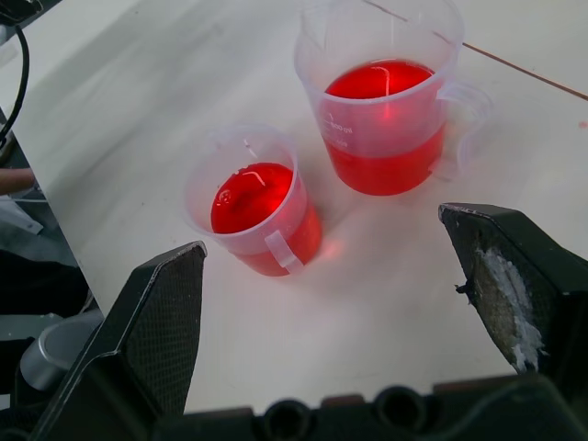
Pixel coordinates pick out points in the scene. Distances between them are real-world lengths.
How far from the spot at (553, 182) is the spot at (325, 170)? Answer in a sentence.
A string stretched from the spot at (325, 170) to the spot at (553, 182) would measure 15.3 centimetres.

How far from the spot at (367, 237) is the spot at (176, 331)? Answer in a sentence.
A string stretched from the spot at (176, 331) to the spot at (367, 237) would measure 19.3 centimetres.

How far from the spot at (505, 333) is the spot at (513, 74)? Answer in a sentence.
A string stretched from the spot at (513, 74) to the spot at (505, 333) would measure 27.9 centimetres.

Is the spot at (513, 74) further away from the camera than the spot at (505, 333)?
Yes

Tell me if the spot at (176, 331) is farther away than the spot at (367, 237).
No

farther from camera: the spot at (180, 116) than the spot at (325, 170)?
Yes

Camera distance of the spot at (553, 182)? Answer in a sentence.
The spot at (553, 182) has a depth from the camera of 23.4 centimetres.

